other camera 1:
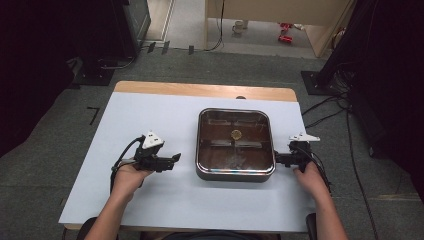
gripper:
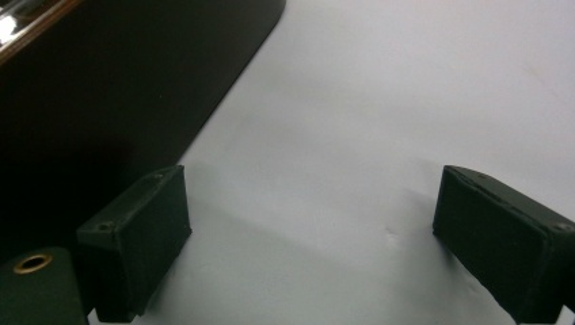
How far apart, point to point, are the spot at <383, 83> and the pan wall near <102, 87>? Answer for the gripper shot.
Best guess: 12.3 centimeters.

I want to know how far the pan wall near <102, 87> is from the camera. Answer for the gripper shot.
9.0 centimeters.

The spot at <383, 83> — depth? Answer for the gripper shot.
15.1 centimeters, roughly.

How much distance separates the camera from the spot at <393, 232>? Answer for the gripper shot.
It's roughly 11.5 centimeters from the lens.

